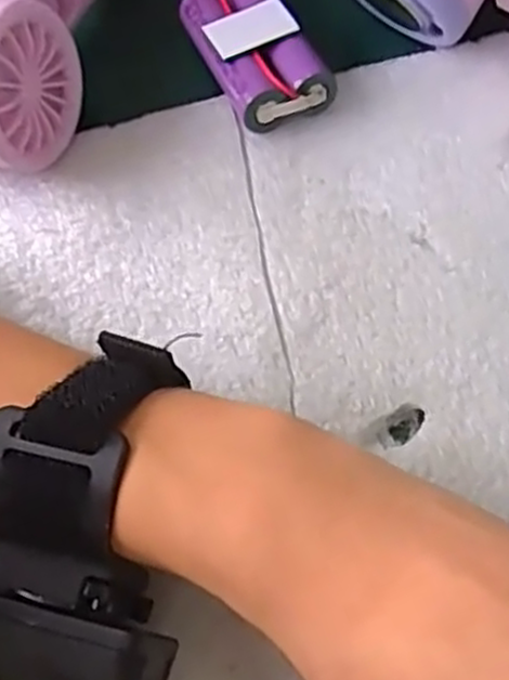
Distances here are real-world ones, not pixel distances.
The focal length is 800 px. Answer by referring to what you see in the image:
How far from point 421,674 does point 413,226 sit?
16.3 centimetres

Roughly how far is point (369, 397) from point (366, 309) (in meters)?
0.03

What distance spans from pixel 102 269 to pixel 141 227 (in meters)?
0.02

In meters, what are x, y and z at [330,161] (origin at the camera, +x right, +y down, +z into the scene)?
(0.028, -0.064, 0.293)

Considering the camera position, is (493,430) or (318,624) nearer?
(318,624)

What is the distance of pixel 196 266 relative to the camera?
0.924ft

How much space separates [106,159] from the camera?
1.004 ft

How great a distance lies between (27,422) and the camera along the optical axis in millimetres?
197

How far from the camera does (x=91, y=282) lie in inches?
11.26

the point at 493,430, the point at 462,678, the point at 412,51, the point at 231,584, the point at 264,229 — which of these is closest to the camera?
the point at 462,678

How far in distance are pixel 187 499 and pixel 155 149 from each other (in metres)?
0.16

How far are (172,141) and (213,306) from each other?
71 millimetres

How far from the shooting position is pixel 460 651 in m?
0.16

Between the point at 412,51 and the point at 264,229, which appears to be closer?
the point at 264,229

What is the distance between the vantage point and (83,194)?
0.30 m

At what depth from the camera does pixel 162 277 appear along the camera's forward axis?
28.1cm

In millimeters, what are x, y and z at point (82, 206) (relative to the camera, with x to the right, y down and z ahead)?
(-60, -47, 296)

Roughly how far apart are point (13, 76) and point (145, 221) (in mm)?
61

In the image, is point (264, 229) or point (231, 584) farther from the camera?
point (264, 229)

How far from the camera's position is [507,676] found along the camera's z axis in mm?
153

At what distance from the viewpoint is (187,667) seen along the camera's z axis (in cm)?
23.4

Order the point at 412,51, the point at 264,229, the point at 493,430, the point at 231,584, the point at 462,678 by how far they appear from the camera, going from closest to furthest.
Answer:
1. the point at 462,678
2. the point at 231,584
3. the point at 493,430
4. the point at 264,229
5. the point at 412,51

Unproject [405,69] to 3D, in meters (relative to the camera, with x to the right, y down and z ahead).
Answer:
(0.058, -0.101, 0.308)
